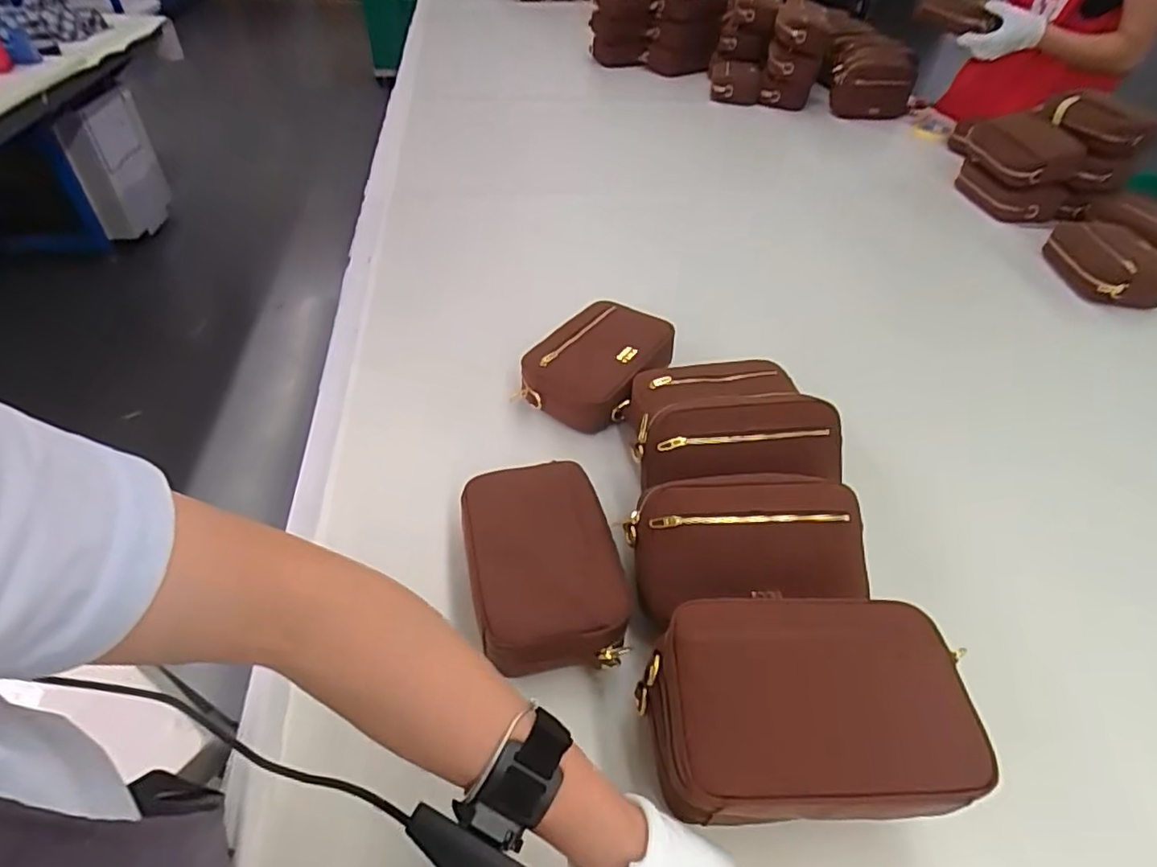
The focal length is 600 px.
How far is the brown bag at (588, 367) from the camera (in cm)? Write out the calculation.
Edge pixels: (644, 312), (548, 415)
True size ≈ 17.7 cm
Size in pixels = √((644 - 548)² + (415 - 312)²) = 141 px
Distance from the camera = focal length × true size / size in pixels = 600 × 17.7 / 141 = 75.3 cm
